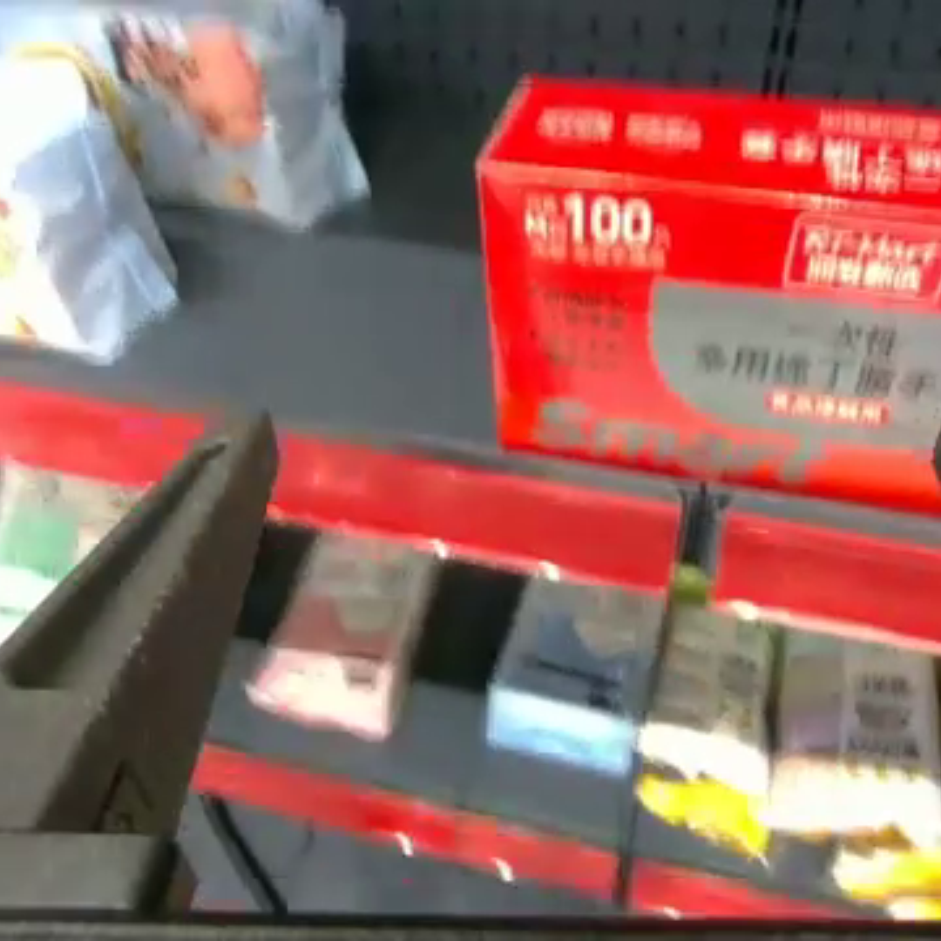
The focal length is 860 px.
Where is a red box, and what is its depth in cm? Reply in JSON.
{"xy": [790, 273], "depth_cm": 25.3}
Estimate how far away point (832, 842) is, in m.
0.603
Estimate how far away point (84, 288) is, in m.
0.369
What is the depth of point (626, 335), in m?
0.281
